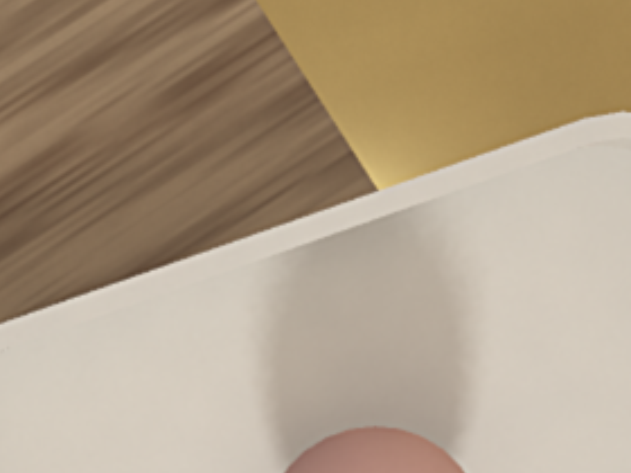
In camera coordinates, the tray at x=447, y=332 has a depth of 0.305 m.
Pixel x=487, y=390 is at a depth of 0.305 m.
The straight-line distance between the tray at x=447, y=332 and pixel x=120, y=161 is 0.120 m.
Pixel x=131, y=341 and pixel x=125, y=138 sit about 0.065 m from each other.
